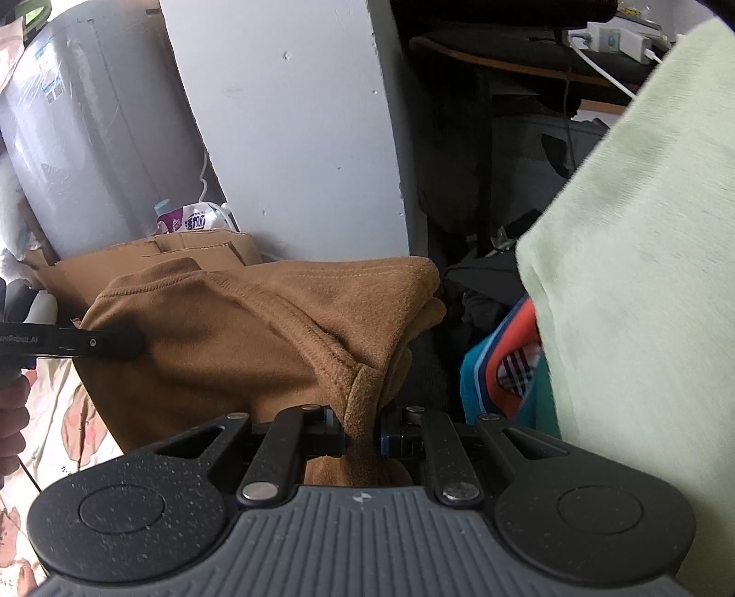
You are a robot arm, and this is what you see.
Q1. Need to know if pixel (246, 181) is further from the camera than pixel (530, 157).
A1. Nope.

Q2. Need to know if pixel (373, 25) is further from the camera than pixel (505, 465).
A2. Yep.

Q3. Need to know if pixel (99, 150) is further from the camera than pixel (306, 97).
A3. Yep.

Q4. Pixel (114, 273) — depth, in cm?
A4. 60.6 cm.

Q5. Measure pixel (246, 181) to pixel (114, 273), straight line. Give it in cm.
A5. 46.6 cm.

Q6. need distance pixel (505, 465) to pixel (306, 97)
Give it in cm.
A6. 37.4 cm.

